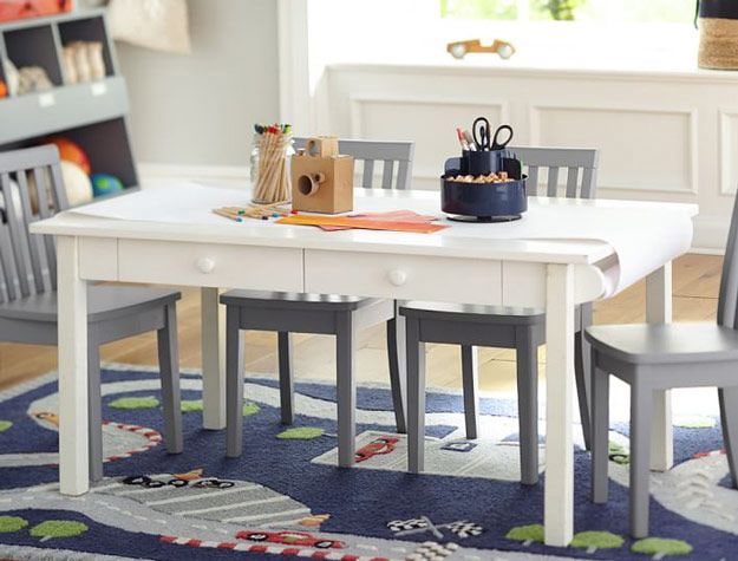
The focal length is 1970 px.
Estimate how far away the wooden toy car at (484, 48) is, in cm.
894.6
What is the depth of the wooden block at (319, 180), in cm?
475.0
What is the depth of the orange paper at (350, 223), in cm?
453.1
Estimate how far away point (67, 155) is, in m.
8.77
